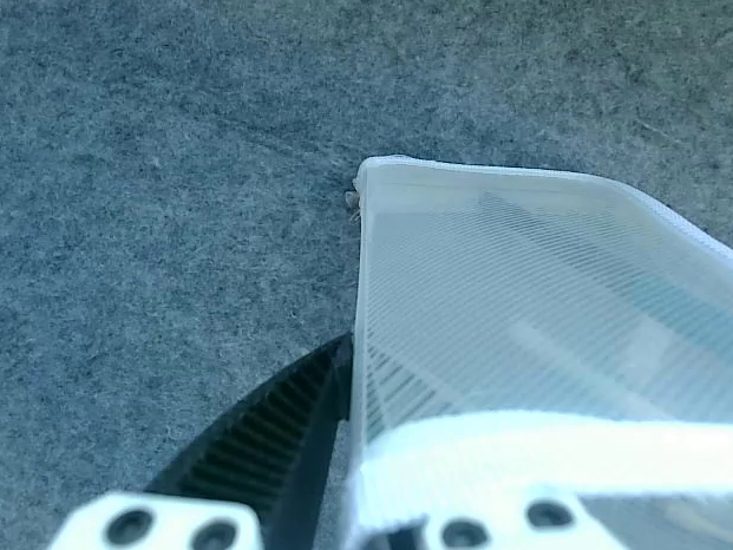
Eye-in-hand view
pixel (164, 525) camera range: 2.9 in
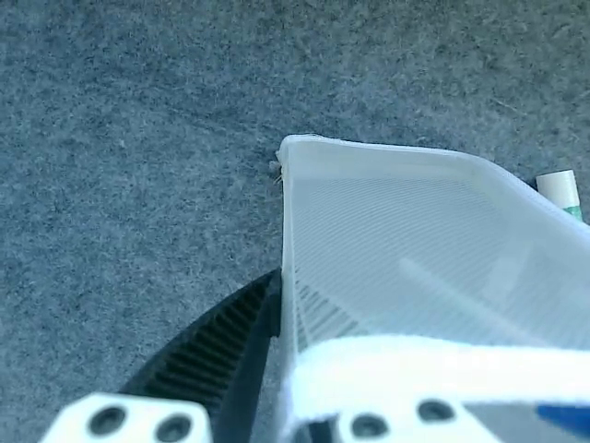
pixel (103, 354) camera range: 10.1 in
